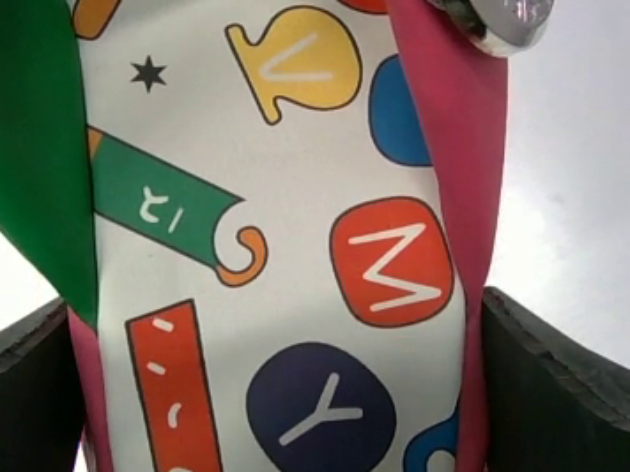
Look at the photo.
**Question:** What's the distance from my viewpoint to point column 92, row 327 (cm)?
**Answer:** about 11.0 cm

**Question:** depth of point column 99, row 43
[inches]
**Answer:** about 4.2 in

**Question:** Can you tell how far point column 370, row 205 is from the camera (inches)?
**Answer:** about 4.4 in

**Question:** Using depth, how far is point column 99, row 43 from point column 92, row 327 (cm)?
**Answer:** about 4.5 cm

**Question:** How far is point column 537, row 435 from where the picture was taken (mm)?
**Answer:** about 99 mm

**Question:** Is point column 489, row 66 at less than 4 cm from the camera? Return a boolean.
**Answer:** false

